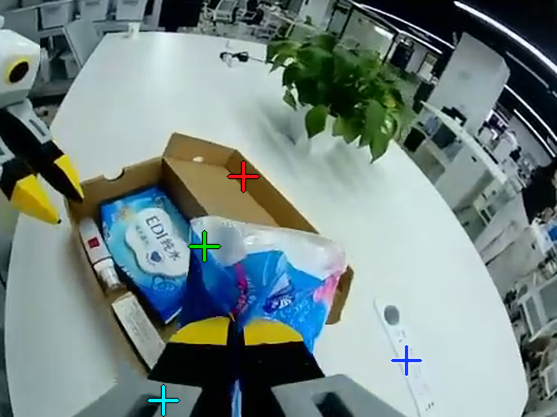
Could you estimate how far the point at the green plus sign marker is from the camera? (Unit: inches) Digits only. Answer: 4.9
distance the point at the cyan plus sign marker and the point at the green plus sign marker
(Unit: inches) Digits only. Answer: 3.3
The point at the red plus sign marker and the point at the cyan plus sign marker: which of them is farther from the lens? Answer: point at the red plus sign marker
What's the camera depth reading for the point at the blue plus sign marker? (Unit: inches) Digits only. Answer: 14.0
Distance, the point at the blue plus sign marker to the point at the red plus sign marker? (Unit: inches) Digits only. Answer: 17.7
